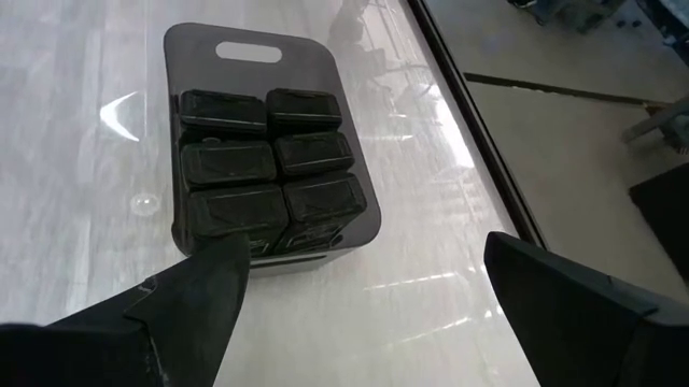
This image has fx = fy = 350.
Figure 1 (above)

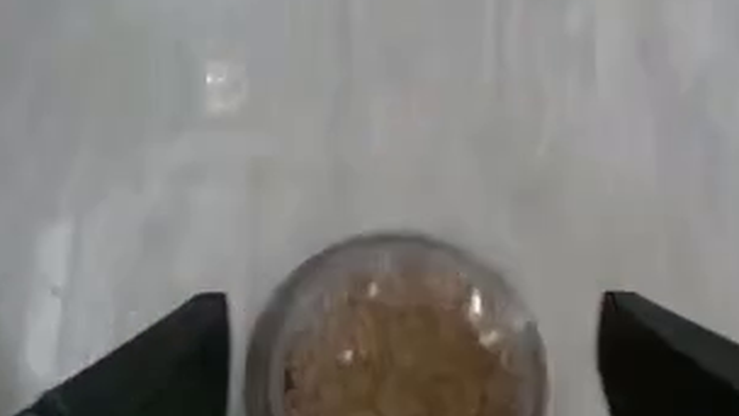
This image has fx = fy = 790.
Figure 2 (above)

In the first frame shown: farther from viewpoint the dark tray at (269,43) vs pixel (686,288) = pixel (686,288)
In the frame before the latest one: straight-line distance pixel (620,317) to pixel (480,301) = 0.32m
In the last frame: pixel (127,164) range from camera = 0.16m
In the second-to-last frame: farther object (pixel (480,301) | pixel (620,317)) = pixel (480,301)
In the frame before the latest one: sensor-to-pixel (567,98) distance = 2.29m
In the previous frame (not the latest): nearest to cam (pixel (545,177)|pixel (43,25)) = pixel (43,25)
